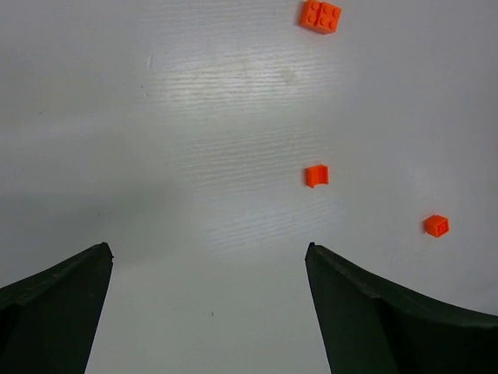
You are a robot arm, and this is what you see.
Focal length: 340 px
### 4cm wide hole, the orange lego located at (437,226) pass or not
Yes

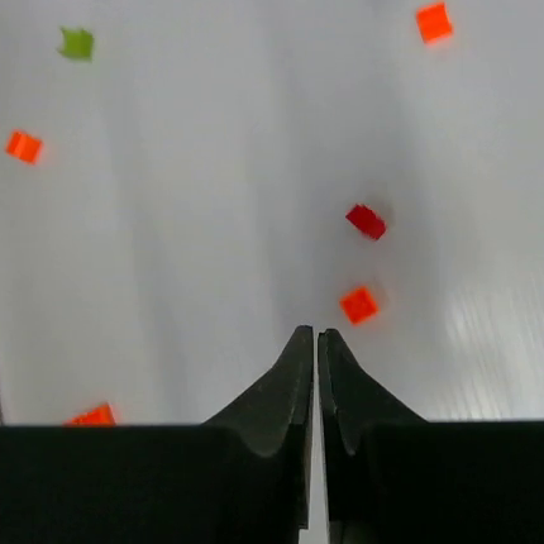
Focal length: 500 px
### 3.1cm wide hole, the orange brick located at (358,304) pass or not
Yes

